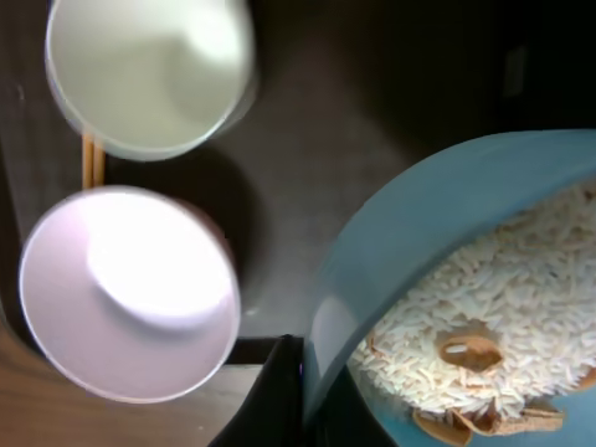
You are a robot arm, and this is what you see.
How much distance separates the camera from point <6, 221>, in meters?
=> 0.259 m
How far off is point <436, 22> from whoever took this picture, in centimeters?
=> 21.6 cm
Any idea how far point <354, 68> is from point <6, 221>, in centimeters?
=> 23.8 cm
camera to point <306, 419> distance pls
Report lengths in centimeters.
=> 6.8 cm
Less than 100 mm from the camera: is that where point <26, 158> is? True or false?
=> false
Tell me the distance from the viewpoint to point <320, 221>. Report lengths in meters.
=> 0.245 m
